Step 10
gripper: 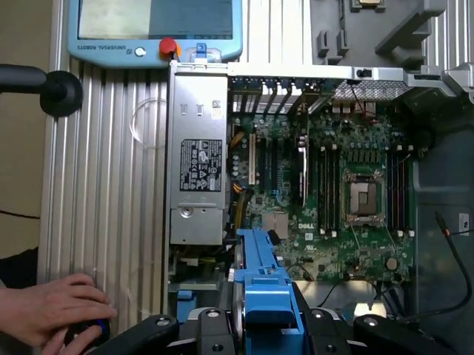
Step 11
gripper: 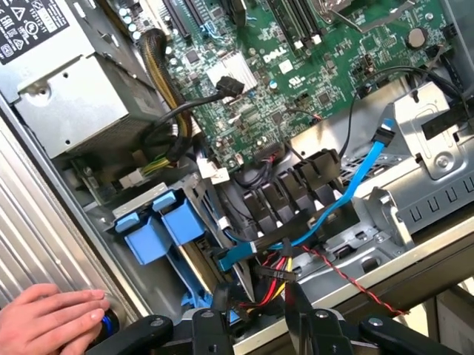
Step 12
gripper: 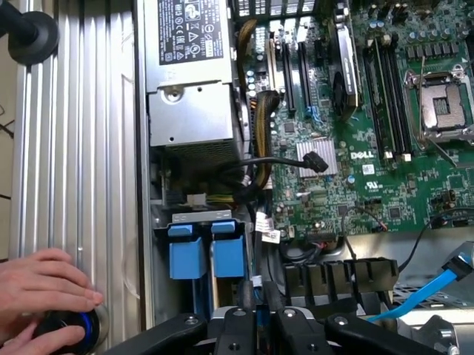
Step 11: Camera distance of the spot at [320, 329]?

Around 8.8 cm.

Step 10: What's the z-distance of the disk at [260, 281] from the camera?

10.9 cm or so.

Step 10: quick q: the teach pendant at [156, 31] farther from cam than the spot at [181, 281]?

yes

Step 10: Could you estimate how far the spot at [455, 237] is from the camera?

Estimated at 41.0 cm.

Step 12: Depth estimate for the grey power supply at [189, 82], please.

About 22.4 cm.

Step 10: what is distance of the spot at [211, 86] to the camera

Its depth is about 36.1 cm.

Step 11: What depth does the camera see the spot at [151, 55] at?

About 25.0 cm from the camera.

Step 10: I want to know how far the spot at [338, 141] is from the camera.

It's roughly 51.3 cm from the lens.

